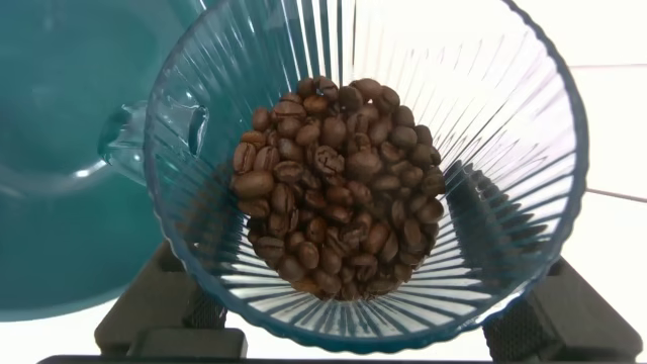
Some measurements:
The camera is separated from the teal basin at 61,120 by 177 mm.
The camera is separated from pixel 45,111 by 171 mm.
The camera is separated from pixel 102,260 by 157 mm.
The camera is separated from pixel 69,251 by 157 mm.
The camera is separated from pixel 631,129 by 354 mm.
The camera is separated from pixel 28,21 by 157 mm.
